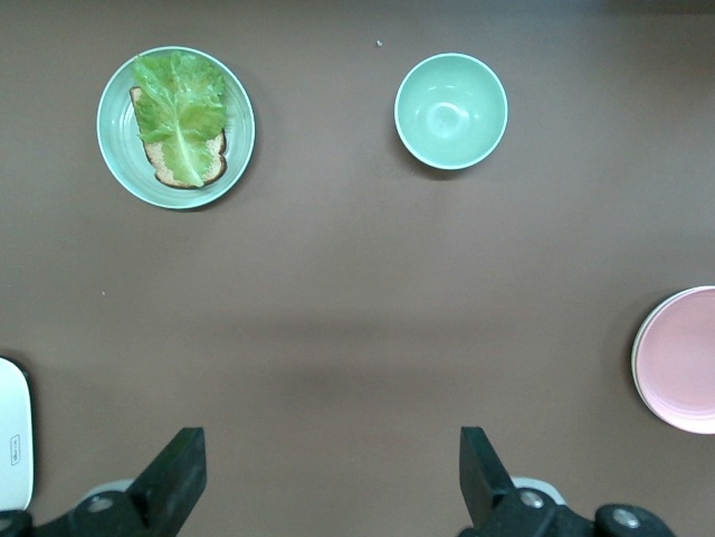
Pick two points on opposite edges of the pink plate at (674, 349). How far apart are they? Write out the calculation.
Physical span: about 17.1 cm
Edge pixels: (673, 297), (673, 424)
Apparent span = 424 - 297 = 127 px
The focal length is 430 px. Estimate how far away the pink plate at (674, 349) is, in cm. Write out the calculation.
Distance = focal length * physical span / apparent span = 430 * 17.1 / 127 = 57.9 cm
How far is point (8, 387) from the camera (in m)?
0.571
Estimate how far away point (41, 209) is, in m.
0.573
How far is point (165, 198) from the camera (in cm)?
55.6
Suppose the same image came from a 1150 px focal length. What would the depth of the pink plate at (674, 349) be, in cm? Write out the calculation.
Distance = focal length * physical span / apparent span = 1150 * 17.1 / 127 = 154.8 cm
